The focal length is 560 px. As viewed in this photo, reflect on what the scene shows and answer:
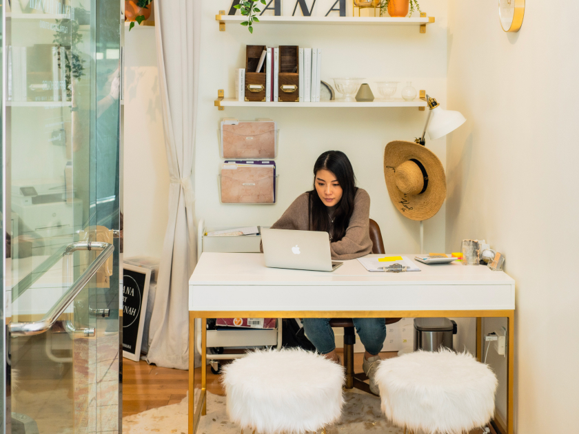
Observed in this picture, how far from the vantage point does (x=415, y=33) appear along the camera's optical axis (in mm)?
3208

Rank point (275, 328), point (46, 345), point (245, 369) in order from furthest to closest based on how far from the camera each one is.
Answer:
point (275, 328), point (245, 369), point (46, 345)

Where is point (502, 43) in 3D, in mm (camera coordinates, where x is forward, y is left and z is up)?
(2329, -886, 722)

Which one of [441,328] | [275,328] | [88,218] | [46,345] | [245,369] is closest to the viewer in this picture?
[46,345]

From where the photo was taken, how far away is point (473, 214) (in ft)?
8.91

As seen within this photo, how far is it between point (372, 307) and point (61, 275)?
47.8 inches

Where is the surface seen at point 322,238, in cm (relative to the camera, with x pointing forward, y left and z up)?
(222, -13, -9)

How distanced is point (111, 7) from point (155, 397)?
175 centimetres

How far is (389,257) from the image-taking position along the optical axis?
2.47 m

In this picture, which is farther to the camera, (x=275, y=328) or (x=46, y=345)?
(x=275, y=328)

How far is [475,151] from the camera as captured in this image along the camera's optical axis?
2657 millimetres

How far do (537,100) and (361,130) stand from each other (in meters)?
1.37

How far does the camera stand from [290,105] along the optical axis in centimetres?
299

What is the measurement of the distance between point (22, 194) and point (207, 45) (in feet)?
7.82

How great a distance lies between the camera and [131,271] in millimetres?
3241

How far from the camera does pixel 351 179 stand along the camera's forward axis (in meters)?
2.78

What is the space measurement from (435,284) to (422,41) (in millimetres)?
1703

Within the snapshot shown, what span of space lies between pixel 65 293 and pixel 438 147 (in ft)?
8.16

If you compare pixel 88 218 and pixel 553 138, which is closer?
pixel 88 218

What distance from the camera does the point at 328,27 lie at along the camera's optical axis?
10.5ft

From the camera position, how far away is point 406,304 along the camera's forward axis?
211 cm

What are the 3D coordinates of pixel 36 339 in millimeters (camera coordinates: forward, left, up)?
(1061, 479, -232)
